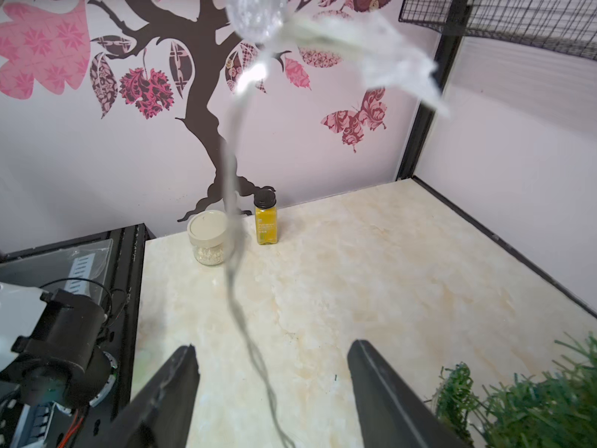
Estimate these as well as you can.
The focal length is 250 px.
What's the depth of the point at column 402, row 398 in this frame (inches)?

3in.

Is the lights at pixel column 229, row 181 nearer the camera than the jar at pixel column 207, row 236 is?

No.

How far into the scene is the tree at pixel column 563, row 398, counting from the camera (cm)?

17cm.

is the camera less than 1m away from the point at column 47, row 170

Yes.

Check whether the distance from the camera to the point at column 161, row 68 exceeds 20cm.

Yes.

